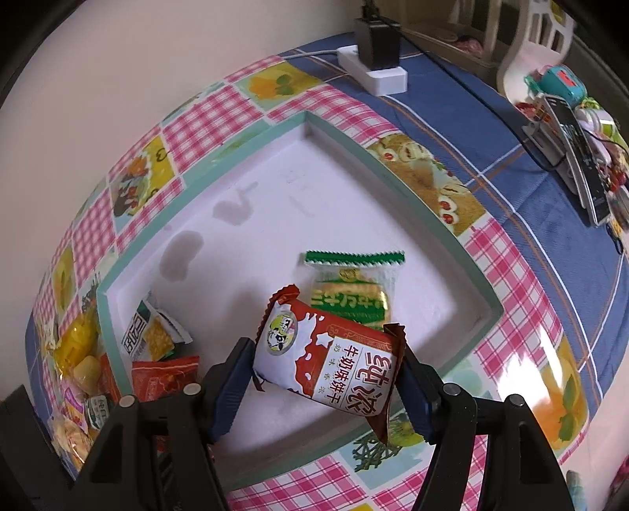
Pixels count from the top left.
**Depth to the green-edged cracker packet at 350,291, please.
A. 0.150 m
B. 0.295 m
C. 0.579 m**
A

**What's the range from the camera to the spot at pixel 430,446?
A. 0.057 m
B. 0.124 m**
B

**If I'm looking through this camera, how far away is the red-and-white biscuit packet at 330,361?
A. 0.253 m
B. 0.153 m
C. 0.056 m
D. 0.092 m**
D

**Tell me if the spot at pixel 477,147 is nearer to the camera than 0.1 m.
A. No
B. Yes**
A

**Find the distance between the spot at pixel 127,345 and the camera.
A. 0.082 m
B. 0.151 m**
B

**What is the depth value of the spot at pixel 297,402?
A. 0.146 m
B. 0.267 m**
A

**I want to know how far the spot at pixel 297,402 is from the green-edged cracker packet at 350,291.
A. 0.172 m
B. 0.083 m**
B

